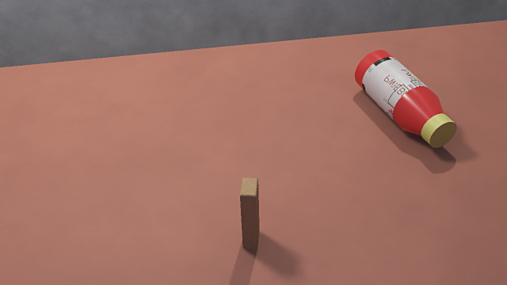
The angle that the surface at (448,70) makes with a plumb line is 90 degrees.
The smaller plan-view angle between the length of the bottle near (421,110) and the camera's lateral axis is 66 degrees.
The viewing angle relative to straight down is 48 degrees.
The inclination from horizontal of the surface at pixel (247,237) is 90 degrees.
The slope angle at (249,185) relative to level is 0 degrees.
